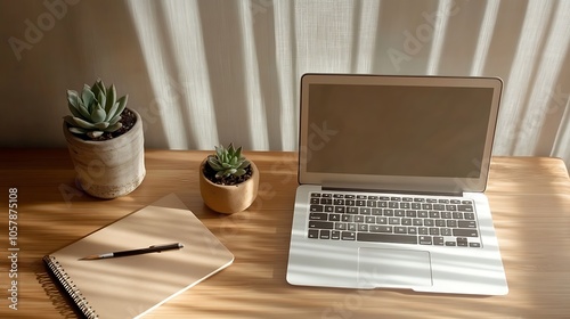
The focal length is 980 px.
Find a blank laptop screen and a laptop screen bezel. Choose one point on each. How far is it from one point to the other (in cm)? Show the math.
Blank laptop screen: at (398, 129), depth: about 154.8 cm
Laptop screen bezel: at (398, 180), depth: about 158.0 cm
Offset across the image: about 8.2 cm
Depth offset = 158.0 - 154.8 = 3.2 cm
Straight-line distance = sqrt(offset across the image^2 + depth offset^2) = sqrt(8.2^2 + 3.2^2) = 8.8 cm
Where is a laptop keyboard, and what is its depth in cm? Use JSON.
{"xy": [392, 219], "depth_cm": 153.9}
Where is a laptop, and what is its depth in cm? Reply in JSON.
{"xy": [396, 183], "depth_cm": 158.3}
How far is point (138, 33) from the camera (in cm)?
161.6
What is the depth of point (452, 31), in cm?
158.6
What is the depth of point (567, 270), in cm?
147.4
